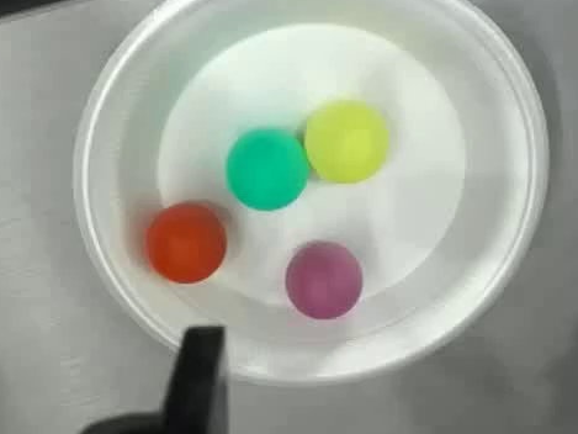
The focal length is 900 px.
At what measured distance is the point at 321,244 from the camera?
0.461 meters

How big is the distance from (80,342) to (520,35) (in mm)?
279

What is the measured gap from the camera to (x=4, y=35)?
41.6 centimetres

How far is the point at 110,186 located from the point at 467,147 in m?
0.177

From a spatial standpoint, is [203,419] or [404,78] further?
[404,78]

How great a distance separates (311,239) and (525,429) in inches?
7.35

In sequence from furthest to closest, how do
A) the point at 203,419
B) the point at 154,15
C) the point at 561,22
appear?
1. the point at 561,22
2. the point at 154,15
3. the point at 203,419

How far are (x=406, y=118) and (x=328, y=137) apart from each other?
5.2cm

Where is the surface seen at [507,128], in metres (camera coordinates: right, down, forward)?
(0.104, -0.042, 0.431)

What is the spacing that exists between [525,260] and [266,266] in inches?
5.53

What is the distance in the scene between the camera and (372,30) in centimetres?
42.0

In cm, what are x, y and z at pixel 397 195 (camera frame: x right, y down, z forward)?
(5.6, -1.1, 46.6)

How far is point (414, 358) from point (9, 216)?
224 millimetres

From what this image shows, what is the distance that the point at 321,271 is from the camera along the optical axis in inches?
17.37

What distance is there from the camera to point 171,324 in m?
0.470

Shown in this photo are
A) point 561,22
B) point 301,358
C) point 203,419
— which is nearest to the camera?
point 203,419

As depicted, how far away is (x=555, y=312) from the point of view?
505mm

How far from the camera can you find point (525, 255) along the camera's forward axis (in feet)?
1.599

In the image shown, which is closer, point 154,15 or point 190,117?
point 154,15

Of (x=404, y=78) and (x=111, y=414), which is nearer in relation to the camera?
(x=404, y=78)

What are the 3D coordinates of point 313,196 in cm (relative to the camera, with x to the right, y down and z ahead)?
(1.3, -1.0, 46.3)

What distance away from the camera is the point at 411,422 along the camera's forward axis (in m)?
0.532

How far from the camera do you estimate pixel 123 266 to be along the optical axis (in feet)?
1.475
